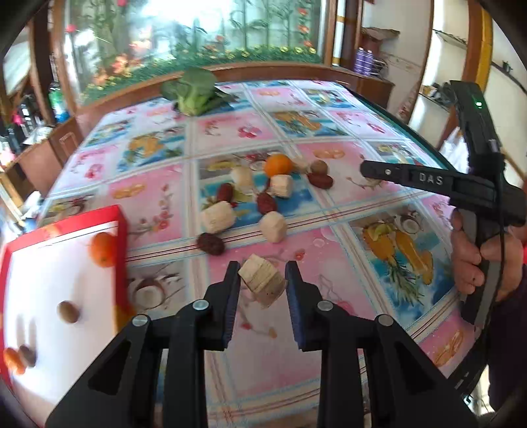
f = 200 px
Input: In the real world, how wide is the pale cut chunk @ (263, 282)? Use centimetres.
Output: 1.9
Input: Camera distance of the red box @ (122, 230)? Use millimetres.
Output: 173
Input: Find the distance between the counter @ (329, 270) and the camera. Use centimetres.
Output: 16.8
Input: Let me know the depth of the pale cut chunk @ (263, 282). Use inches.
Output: 4.2
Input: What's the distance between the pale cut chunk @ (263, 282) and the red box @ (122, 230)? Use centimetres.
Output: 16.0
